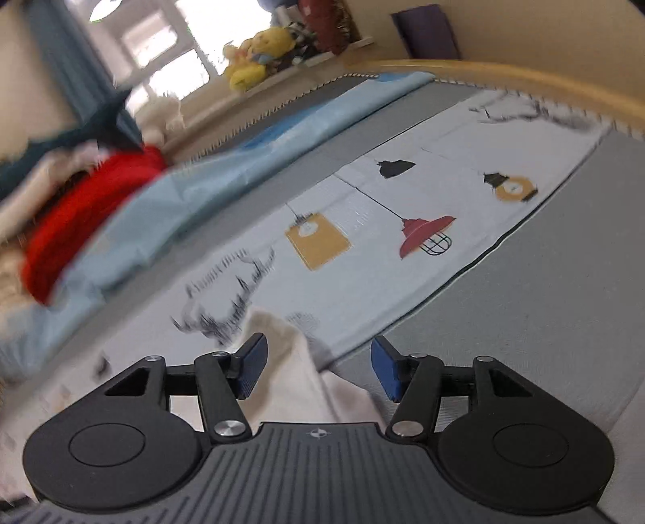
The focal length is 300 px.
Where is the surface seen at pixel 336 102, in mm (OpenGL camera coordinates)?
(49, 486, -779)

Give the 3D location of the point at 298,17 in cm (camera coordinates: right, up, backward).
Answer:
(-11.3, 135.0, -118.3)

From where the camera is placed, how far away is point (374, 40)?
1.053m

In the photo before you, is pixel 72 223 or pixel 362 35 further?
pixel 362 35

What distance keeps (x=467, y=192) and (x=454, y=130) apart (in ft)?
0.634

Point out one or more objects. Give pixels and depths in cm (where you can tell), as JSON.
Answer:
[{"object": "wooden bed rail", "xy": [524, 80], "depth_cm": 42.2}, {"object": "white garment", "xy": [294, 362]}]

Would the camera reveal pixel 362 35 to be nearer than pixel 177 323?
No

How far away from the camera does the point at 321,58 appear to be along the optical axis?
105.6 centimetres

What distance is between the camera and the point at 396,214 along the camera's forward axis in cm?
36.4

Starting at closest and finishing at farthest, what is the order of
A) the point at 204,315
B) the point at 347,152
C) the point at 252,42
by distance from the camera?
the point at 204,315 < the point at 347,152 < the point at 252,42

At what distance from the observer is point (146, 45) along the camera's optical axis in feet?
4.329

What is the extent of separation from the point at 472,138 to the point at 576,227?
25.3cm

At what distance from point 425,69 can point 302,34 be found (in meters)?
0.723

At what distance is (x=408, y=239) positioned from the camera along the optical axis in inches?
12.83

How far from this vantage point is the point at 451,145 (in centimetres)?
42.2

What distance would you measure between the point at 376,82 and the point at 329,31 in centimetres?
47.0

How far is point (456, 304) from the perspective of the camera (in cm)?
24.5

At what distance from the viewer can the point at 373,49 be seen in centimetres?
108.2
